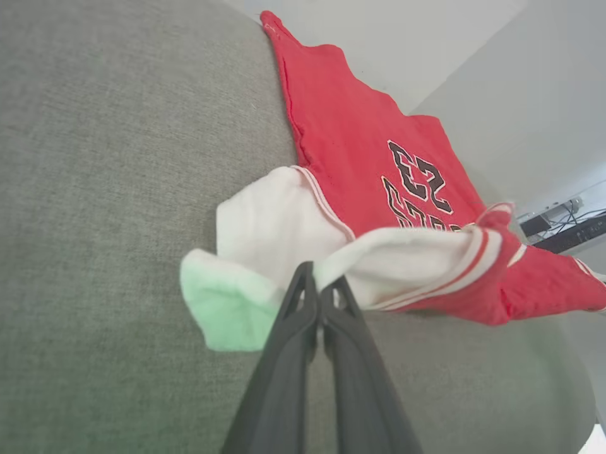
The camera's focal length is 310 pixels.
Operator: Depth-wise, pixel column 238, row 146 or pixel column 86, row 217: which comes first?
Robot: pixel column 86, row 217
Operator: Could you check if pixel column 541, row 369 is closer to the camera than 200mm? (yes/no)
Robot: No
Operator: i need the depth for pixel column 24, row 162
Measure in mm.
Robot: 132
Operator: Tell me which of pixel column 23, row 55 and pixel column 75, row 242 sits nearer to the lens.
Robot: pixel column 75, row 242
